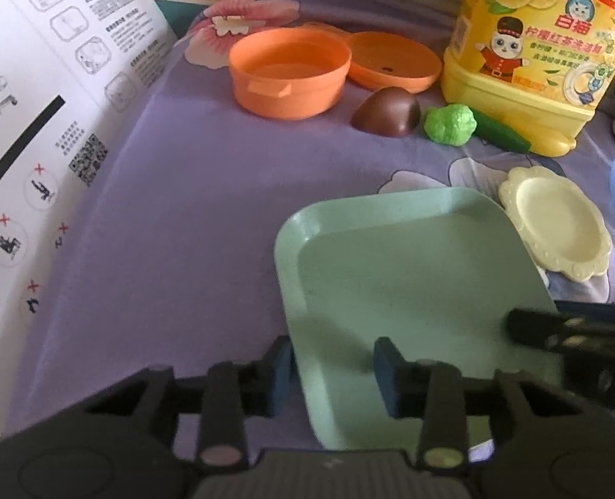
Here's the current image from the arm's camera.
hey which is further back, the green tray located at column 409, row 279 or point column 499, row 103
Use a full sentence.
Of the green tray located at column 409, row 279 and point column 499, row 103, the one farther from the camera is point column 499, row 103.

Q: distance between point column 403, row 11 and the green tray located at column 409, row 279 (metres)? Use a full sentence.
The 3D distance between point column 403, row 11 and the green tray located at column 409, row 279 comes to 0.279m.

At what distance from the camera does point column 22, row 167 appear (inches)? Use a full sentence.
From the lens, point column 22, row 167 is about 8.3in away.

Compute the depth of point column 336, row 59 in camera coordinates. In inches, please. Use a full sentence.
The z-distance from the camera to point column 336, row 59 is 10.8in.

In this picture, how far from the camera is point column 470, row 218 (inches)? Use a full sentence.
Point column 470, row 218 has a depth from the camera of 8.3in.

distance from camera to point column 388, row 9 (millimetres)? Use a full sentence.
From where the picture was taken, point column 388, row 9 is about 310mm away.

